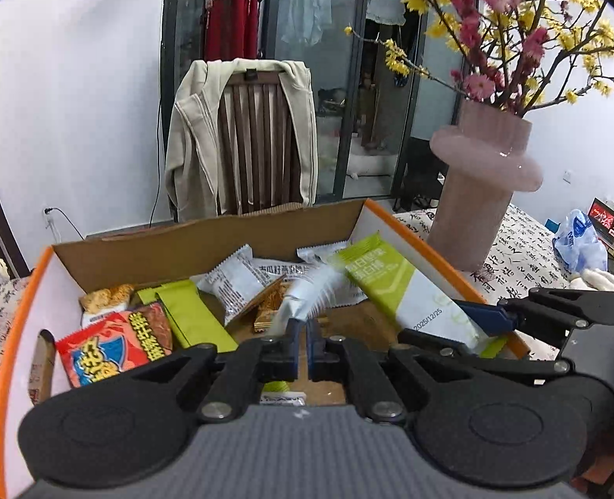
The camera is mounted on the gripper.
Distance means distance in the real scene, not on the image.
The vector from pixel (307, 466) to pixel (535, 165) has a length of 36.6 cm.
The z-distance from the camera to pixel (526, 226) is 47.6 cm.
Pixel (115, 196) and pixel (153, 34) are 88.0 cm apart.
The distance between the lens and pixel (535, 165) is 25.2 cm.
